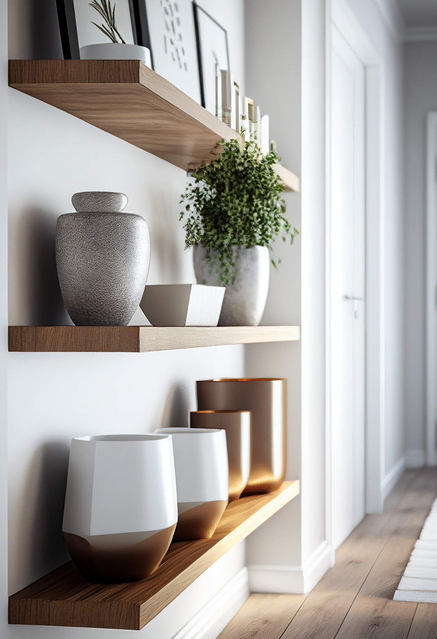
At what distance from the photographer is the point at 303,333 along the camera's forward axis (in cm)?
267

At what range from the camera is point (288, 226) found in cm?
207

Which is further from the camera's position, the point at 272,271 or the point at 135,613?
the point at 272,271

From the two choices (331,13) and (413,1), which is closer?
(331,13)

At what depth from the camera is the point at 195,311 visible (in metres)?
1.60

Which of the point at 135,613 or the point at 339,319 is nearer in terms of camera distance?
the point at 135,613

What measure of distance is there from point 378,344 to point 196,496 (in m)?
2.56

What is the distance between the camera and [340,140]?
3520 millimetres

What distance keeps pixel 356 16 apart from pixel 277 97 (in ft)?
3.57

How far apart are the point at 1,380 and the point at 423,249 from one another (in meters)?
4.45

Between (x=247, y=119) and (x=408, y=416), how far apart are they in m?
3.58

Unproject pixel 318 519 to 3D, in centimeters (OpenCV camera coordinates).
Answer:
(35, 70, 289)

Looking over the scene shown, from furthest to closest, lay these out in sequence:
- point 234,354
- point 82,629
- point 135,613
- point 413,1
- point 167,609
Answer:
point 413,1 > point 234,354 > point 167,609 > point 82,629 > point 135,613

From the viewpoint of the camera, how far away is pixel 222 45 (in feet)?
7.86

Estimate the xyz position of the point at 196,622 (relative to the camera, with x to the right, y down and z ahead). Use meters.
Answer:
(-0.06, 0.78, 2.14)

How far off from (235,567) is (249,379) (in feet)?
2.27

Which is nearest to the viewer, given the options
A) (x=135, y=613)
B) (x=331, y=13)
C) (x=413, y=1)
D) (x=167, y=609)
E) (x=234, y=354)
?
(x=135, y=613)

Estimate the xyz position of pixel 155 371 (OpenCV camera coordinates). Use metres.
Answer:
(-0.15, 0.12, 1.92)

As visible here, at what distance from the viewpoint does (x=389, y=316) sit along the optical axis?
4.64 metres

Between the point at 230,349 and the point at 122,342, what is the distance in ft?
4.28

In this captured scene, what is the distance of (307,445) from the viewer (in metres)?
2.73

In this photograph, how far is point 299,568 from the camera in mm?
2647

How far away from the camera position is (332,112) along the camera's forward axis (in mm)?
3361
